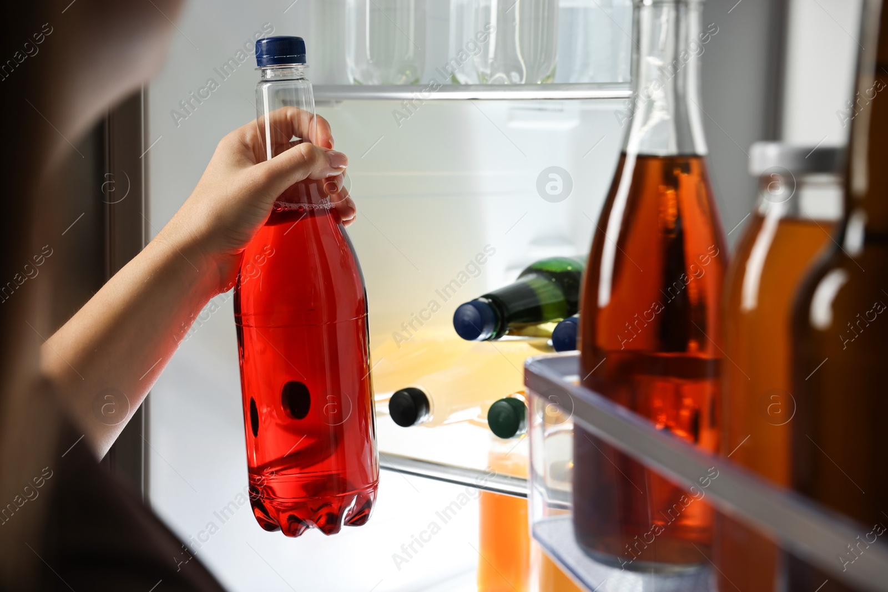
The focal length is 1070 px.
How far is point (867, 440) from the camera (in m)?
0.48
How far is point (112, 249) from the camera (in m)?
1.13
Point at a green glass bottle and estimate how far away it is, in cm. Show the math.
Pixel: (523, 301)
Opposite edges: (457, 332), (581, 274)
Size in the image = √((581 − 457)² + (332 − 274)²) = 137 px
Real size ≈ 12.0 cm
Depth = focal length × real size / size in the image = 1070 × 12.0 / 137 = 93.7 cm
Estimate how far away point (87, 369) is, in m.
0.89
